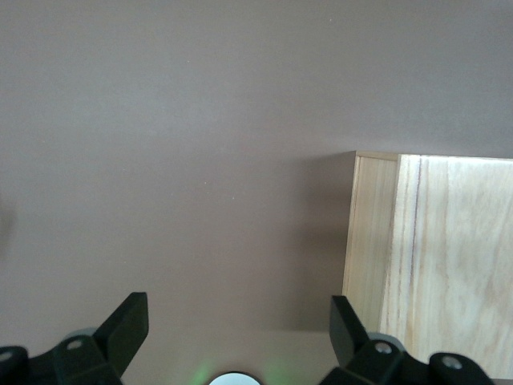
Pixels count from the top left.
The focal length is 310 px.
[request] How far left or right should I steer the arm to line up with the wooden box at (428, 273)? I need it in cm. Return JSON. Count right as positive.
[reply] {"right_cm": 26.2}
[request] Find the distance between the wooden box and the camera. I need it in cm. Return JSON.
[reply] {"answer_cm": 45.8}
